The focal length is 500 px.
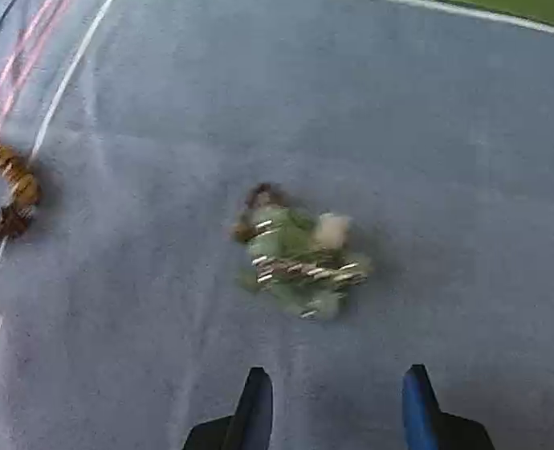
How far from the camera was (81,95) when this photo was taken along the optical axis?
0.634ft

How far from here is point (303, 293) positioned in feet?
0.468

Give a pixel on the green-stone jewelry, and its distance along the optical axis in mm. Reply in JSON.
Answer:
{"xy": [301, 255], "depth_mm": 141}

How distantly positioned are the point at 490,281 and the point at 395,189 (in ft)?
0.136

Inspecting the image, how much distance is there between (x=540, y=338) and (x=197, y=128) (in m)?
0.134

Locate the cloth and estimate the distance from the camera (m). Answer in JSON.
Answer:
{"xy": [508, 183], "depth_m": 0.145}

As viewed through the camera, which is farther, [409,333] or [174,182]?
[174,182]

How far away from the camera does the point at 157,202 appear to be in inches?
6.58

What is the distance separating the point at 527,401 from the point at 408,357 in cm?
3.8

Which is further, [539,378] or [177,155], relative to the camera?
[177,155]

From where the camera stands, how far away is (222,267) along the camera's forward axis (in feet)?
0.507

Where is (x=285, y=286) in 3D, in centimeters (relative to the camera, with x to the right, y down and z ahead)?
(0.2, 1.8, 14.3)

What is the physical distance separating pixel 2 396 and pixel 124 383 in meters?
0.055

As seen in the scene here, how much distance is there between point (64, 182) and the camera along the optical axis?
0.589 feet

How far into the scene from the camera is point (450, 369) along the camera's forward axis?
130 millimetres

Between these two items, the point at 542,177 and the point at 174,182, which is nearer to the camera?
the point at 542,177

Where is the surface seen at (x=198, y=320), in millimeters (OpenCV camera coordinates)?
(-25, 29, 150)

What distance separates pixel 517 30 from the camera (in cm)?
16.4

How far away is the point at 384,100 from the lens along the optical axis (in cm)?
16.3
